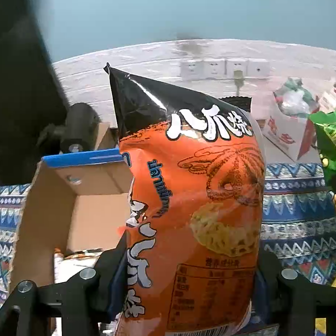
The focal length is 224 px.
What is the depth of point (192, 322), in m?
0.079
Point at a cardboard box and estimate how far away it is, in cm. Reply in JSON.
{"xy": [87, 203], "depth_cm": 35.7}
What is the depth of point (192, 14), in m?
0.602
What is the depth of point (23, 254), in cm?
21.1
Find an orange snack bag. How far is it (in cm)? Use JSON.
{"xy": [192, 218], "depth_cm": 8.1}
